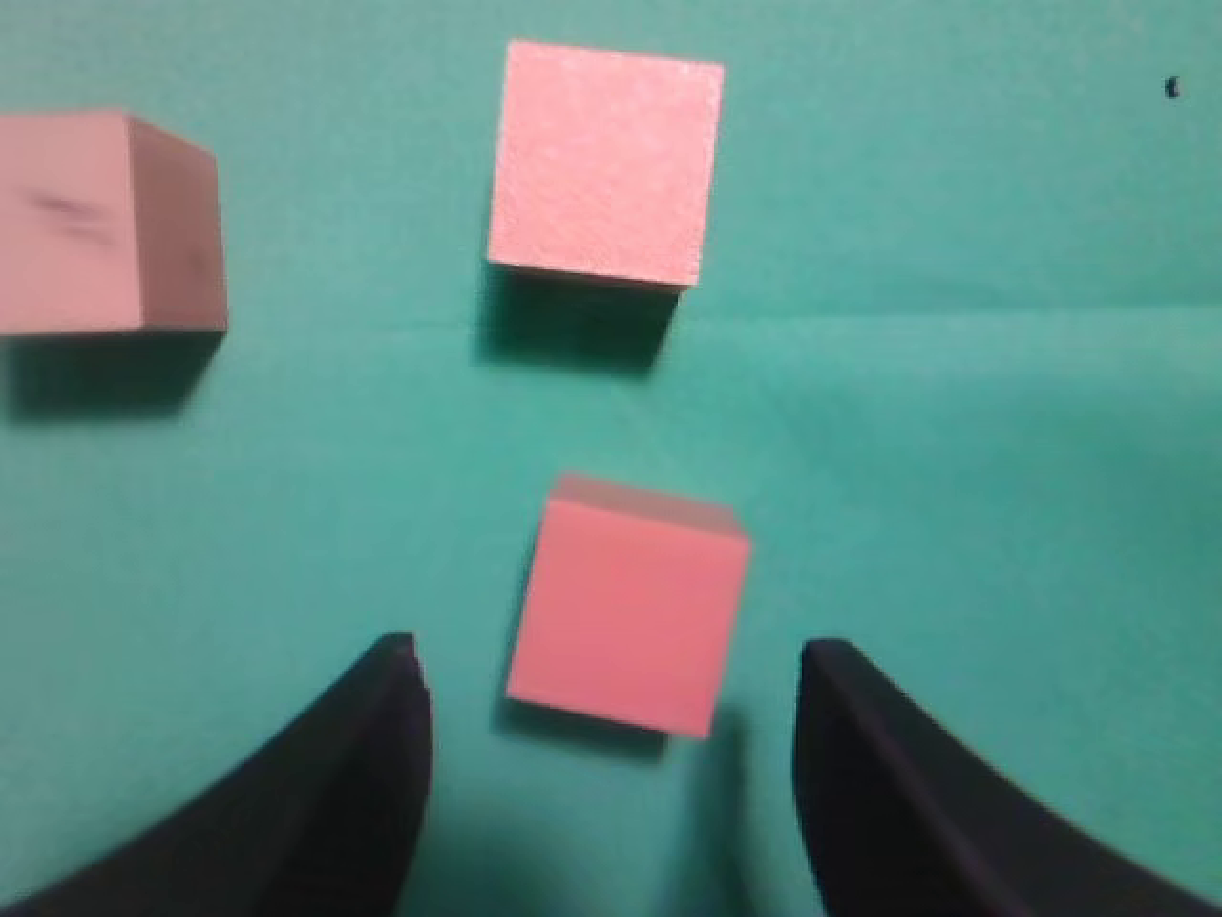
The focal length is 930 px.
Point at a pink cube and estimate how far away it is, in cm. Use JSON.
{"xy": [638, 574], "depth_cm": 13.2}
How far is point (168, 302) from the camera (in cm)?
13.7
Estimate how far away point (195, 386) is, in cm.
15.9
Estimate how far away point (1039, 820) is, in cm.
7.8
